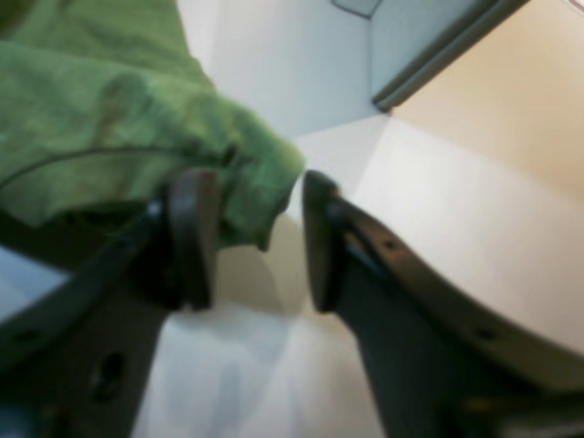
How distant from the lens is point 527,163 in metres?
0.407

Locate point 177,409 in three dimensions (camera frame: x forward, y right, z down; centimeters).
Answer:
(20.1, -7.2, 11.9)

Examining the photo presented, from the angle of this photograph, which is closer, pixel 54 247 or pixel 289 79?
pixel 54 247

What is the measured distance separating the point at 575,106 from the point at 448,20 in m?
0.362

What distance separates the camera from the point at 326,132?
0.297 metres

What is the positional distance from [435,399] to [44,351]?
6.8 centimetres

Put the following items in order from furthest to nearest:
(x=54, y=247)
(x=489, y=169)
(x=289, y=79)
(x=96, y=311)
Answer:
(x=489, y=169), (x=289, y=79), (x=54, y=247), (x=96, y=311)

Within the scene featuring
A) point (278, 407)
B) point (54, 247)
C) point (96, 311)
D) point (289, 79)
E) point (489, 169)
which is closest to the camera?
point (96, 311)

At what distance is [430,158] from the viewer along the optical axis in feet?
1.131

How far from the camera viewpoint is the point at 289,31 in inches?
12.13

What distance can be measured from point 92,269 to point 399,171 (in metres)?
0.294

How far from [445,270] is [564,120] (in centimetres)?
31.7

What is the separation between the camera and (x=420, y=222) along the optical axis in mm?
315

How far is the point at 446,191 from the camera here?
0.340m

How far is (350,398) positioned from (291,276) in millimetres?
97

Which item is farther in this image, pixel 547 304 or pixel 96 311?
pixel 547 304

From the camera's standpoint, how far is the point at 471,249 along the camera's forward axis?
1.092 feet

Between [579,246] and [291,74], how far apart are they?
372 millimetres

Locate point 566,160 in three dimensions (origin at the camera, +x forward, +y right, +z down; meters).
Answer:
(0.442, 0.335, -0.072)

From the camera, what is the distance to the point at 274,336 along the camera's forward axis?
23.6cm

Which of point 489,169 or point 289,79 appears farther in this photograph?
point 489,169

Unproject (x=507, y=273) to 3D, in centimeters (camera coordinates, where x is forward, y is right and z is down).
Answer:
(34.4, 20.7, 5.3)

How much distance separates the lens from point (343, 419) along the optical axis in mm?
241
